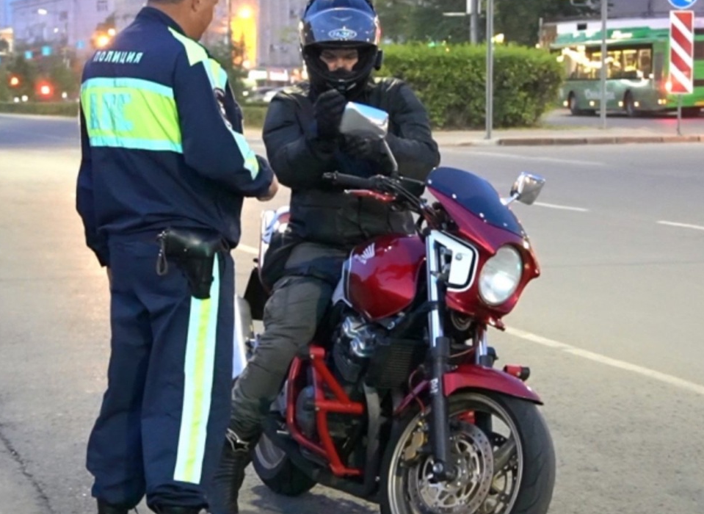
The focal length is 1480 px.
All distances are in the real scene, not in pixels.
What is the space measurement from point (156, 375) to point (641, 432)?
2658 millimetres

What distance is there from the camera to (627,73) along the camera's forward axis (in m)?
45.1

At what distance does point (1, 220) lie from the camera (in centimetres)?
1491

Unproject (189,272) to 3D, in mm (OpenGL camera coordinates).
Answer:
(-460, -43, -4206)

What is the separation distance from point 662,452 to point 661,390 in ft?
3.85

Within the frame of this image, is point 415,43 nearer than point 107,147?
No

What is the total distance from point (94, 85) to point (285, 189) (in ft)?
46.6

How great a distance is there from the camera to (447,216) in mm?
4293

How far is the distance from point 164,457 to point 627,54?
139 ft

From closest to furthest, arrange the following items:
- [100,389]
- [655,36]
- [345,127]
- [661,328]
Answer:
[345,127] < [100,389] < [661,328] < [655,36]

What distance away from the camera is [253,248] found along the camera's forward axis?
12592 millimetres

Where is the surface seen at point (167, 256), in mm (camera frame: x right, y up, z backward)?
(-519, 1, -4196)

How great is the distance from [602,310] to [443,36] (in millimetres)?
57124

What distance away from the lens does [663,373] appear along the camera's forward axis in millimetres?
7402

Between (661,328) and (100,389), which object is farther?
(661,328)

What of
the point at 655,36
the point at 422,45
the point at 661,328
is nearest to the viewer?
the point at 661,328

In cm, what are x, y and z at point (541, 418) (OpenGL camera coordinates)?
(55, -47, -427)

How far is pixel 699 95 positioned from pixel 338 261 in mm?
41433

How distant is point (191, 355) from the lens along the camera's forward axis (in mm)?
4271

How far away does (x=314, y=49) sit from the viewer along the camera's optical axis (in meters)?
4.75

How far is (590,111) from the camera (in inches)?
1903

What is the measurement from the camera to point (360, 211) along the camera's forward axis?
4.79 m

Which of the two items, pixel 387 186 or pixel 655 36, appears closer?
pixel 387 186
